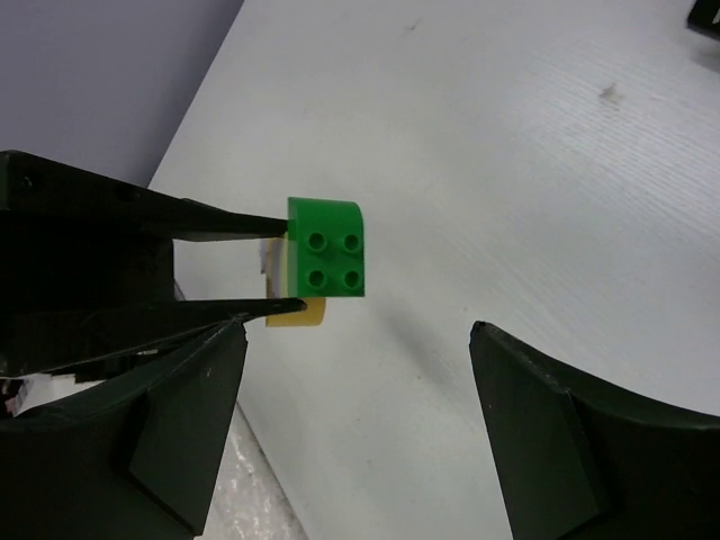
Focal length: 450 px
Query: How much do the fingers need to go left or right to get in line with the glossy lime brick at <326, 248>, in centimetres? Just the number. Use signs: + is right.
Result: -1.3
